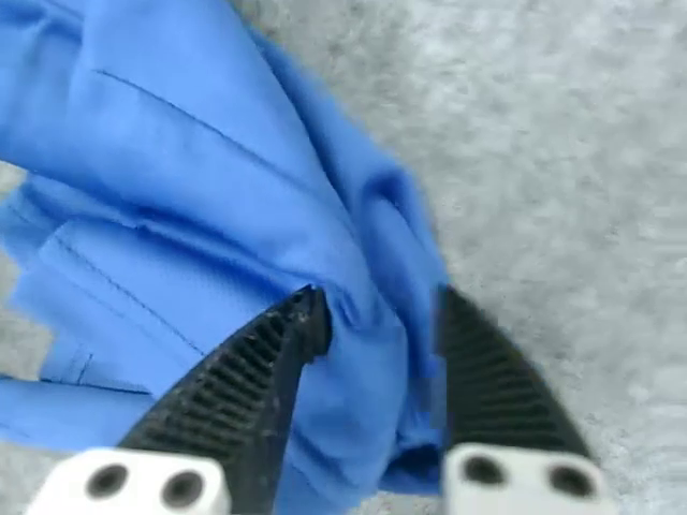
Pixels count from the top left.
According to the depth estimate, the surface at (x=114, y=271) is 0.159m from the camera.
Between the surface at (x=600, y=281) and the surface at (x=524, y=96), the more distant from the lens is the surface at (x=600, y=281).
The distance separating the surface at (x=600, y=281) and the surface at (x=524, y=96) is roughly 0.073m.
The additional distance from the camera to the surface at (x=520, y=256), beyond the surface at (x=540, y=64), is 0.025m.
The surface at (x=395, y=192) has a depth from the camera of 0.157m.
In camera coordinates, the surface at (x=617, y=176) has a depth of 0.158m.
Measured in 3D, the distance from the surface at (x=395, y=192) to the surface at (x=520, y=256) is 0.051m.
